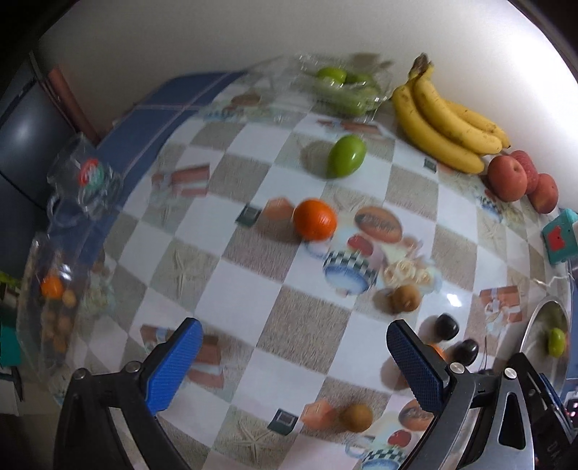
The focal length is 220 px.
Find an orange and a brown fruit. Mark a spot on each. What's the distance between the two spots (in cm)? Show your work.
Orange: at (314, 217), depth: about 18.4 cm
Brown fruit: at (356, 418), depth: about 13.8 cm
Offset across the image: about 16.6 cm
Depth offset = 18.4 - 13.8 = 4.6 cm
Distance = sqrt(offset across the image^2 + depth offset^2) = sqrt(16.6^2 + 4.6^2) = 17.2 cm
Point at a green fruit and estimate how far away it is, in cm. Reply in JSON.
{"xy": [348, 154], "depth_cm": 20.9}
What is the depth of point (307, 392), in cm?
16.5
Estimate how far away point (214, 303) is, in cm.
19.5
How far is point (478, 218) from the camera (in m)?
0.212
